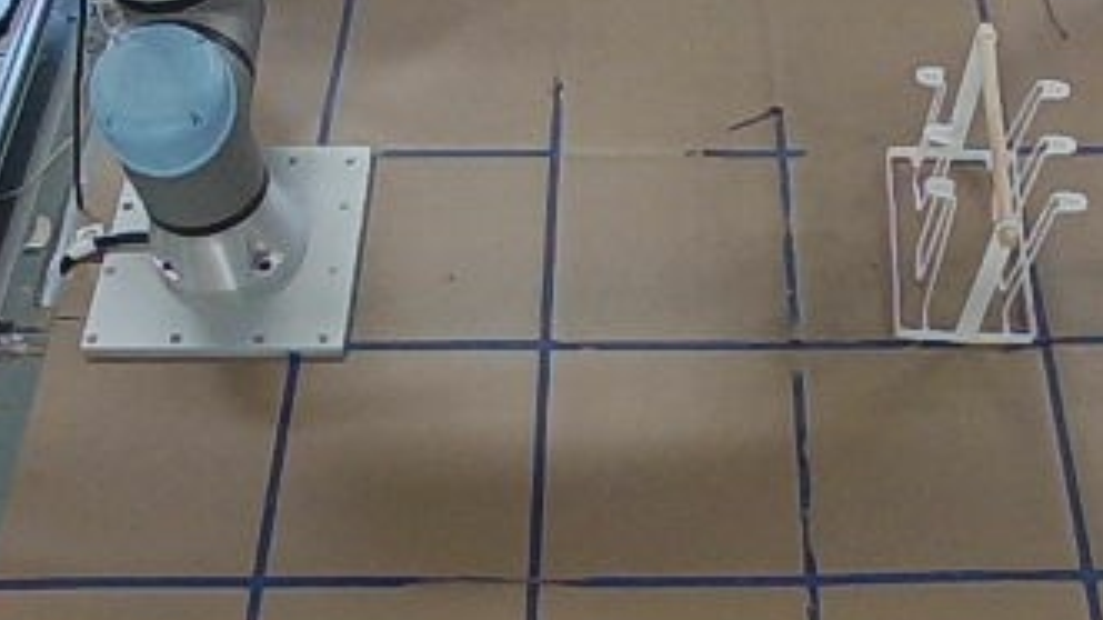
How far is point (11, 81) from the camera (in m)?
2.26
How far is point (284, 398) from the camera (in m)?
1.16
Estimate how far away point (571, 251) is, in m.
1.24
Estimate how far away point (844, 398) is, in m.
1.15
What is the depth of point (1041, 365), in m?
1.16
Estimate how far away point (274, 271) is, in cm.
118.8
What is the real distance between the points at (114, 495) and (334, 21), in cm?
60.4
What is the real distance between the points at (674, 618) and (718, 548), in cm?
7.5
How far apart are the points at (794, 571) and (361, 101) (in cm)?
70.5
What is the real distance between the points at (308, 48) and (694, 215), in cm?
49.2
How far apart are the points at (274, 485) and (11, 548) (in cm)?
23.0
